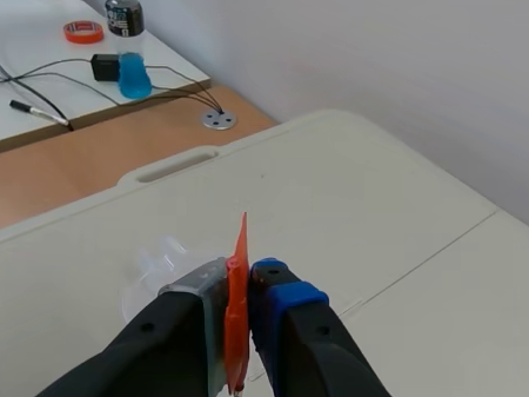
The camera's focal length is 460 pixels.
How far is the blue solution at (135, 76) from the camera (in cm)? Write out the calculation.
Actual size: about 9.0 cm
Opposite edges: (135, 53), (135, 98)
Size in pixels = 98 - 53 = 45 px
Depth = focal length * actual size / size in pixels = 460 * 9.0 / 45 = 92.0 cm
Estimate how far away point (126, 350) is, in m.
0.081
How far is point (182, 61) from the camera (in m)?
1.121
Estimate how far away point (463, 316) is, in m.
0.439
